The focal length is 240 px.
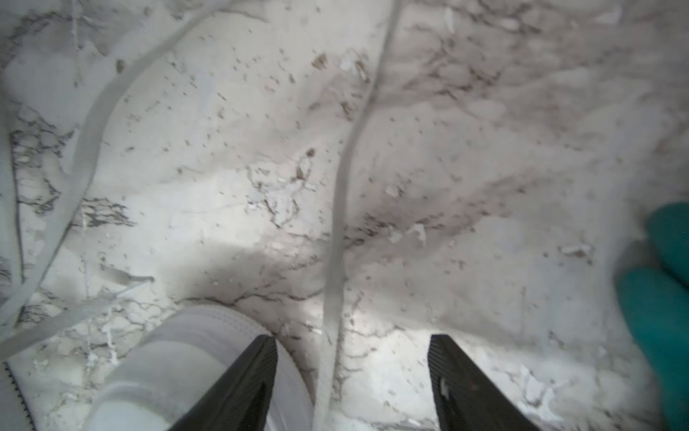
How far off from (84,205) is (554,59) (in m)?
0.234

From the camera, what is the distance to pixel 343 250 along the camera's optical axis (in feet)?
0.366

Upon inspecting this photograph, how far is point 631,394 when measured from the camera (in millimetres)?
97

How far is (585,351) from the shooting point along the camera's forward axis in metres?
0.098

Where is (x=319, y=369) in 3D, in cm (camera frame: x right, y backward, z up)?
(-1.3, -12.2, -7.3)

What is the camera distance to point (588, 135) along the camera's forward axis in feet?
0.292

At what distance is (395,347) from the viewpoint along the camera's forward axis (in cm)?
11.3

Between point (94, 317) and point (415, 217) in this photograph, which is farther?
point (94, 317)

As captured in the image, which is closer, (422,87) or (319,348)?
(422,87)

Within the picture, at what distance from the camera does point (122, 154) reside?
4.99 inches

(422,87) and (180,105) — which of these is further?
(180,105)

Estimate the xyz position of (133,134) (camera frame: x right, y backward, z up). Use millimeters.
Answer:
(-110, -124, 38)

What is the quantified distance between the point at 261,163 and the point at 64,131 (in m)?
0.117

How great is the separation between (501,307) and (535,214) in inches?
1.52

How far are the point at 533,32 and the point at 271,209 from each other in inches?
4.86

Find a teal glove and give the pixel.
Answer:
[664, 299]

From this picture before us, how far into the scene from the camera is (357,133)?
4.09 inches

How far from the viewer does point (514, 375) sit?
10.5cm
